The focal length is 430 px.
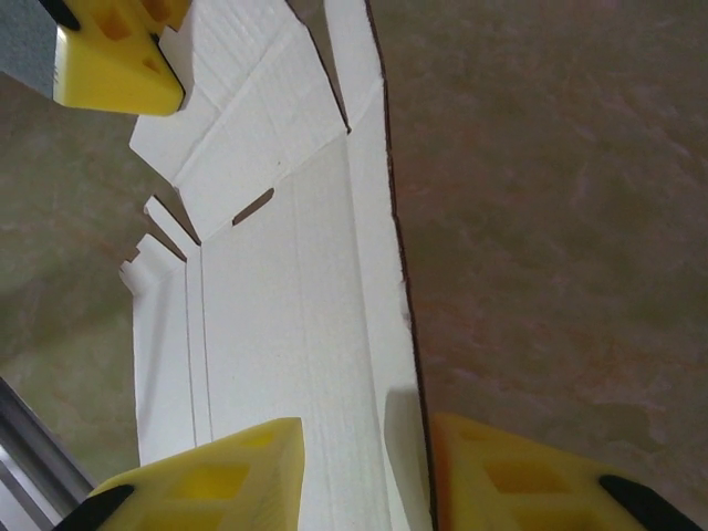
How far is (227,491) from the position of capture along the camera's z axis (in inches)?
2.83

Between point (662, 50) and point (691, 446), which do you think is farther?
point (662, 50)

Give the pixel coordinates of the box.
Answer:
[300,332]

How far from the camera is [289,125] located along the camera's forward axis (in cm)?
13.3

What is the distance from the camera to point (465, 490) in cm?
6.3

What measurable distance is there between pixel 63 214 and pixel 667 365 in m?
0.539

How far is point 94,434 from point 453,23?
484mm

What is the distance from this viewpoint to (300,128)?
13.1 cm

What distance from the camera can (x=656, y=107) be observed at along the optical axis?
345 millimetres

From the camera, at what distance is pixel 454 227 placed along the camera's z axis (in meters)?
0.350

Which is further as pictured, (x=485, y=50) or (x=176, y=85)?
(x=485, y=50)

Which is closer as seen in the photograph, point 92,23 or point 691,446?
point 92,23

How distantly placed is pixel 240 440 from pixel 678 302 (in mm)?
341

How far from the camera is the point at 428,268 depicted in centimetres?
34.6

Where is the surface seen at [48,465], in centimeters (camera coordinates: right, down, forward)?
(-26.2, 16.9, 36.1)

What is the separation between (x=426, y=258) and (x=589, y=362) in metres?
0.140

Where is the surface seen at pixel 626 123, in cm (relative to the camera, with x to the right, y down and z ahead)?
(21.9, -11.6, 34.6)

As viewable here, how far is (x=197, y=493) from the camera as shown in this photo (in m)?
0.071
